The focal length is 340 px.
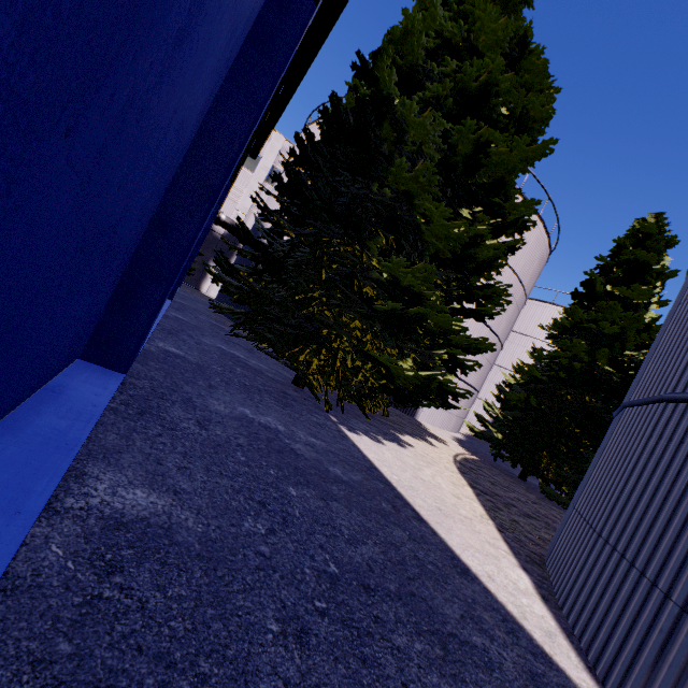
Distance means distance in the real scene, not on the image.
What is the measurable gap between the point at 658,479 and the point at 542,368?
1208 cm

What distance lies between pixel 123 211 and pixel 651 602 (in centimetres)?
537

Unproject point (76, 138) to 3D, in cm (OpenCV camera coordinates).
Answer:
(-111, -85, 143)

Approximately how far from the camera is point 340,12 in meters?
9.94

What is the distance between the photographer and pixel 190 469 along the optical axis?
9.86 ft

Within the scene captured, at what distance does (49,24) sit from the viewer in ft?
3.18

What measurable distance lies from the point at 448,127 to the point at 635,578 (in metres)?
8.22

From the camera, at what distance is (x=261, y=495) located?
318 centimetres

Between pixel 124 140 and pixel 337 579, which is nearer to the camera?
pixel 124 140

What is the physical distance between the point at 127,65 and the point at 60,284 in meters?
1.31

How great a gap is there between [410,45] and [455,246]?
504cm

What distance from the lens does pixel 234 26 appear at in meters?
3.14

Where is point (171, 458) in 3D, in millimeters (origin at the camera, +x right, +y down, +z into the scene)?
(-1513, 1004, 3016)

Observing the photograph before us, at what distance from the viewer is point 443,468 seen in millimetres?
8539

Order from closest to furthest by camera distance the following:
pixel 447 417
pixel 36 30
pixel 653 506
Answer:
pixel 36 30 → pixel 653 506 → pixel 447 417

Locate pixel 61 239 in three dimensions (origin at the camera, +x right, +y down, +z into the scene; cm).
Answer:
(-147, -55, 179)

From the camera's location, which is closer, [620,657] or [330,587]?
[330,587]

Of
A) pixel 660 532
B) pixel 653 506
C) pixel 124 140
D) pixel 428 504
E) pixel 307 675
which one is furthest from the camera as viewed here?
pixel 428 504

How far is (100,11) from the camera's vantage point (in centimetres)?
116

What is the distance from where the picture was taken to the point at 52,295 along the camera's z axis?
2070mm

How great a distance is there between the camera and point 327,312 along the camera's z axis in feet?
25.6

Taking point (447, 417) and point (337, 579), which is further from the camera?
point (447, 417)

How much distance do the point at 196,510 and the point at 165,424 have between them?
4.40 feet
